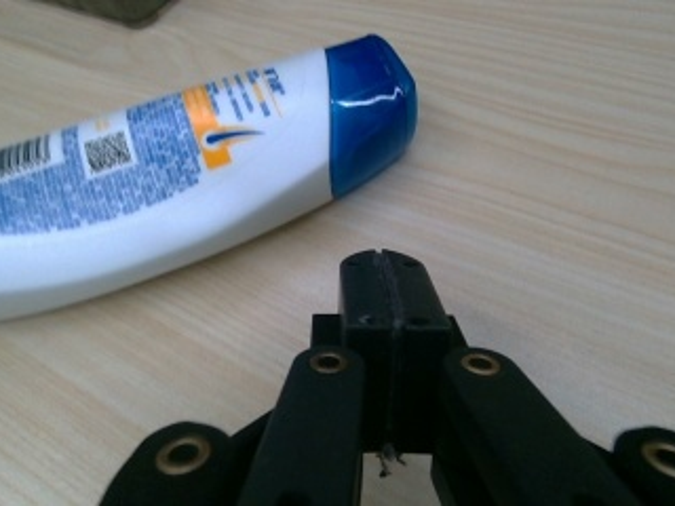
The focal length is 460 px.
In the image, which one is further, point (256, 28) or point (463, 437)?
point (256, 28)

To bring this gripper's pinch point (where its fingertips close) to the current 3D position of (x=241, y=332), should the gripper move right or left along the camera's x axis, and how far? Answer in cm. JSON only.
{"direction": "left", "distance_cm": 3.7}

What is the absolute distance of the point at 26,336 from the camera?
0.477ft

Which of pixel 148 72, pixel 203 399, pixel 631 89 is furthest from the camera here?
pixel 148 72

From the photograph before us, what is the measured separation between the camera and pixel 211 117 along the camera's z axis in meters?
0.141

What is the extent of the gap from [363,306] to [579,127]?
0.464ft

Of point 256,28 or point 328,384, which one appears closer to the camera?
point 328,384

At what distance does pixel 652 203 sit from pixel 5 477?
0.705 ft

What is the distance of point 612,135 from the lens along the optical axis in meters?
0.172

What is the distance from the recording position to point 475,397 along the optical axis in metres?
0.063

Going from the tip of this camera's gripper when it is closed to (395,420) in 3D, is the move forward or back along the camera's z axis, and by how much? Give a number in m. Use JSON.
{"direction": "back", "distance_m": 0.036}

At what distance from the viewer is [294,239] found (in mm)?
158

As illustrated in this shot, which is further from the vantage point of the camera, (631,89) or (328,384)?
(631,89)

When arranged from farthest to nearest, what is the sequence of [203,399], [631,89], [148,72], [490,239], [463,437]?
[148,72]
[631,89]
[490,239]
[203,399]
[463,437]

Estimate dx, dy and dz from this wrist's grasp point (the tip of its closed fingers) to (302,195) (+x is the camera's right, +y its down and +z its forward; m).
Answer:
(-0.019, -0.025, 0.033)

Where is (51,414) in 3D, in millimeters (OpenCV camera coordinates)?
(-83, 47, 132)

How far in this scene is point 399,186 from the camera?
0.548 ft

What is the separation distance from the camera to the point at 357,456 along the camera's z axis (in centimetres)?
5.2

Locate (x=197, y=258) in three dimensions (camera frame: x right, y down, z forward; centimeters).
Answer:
(-4.3, 0.2, 14.1)

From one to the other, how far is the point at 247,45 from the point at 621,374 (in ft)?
0.660

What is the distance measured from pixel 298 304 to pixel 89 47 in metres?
0.182

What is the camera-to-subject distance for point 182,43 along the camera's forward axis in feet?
0.729

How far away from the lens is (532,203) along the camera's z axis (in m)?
0.159

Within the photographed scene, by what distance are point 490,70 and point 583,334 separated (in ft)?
0.392

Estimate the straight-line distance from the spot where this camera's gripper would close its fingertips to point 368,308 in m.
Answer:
0.033

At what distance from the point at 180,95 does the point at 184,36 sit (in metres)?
0.099

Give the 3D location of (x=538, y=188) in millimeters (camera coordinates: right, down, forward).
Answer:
(71, -23, 162)
